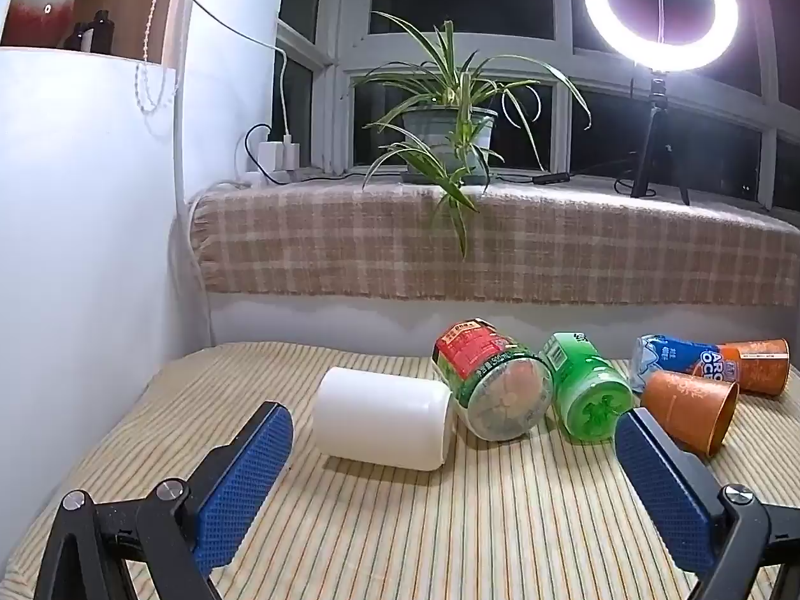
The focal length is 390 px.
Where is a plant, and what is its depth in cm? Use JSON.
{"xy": [436, 82], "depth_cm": 53.0}
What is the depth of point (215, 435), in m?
0.29
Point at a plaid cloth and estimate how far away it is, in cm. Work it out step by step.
Position in the image: (570, 243)
Opposite edges: (495, 301), (497, 184)
Size in the image = sqrt((497 - 495)^2 + (301 - 184)^2) = 117 px
Actual size: about 14.0 cm
Depth = focal length * actual size / size in the image = 390 * 14.0 / 117 = 46.7 cm
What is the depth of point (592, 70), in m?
1.02
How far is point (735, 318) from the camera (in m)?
0.48
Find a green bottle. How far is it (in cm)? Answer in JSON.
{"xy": [592, 393], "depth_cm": 30.2}
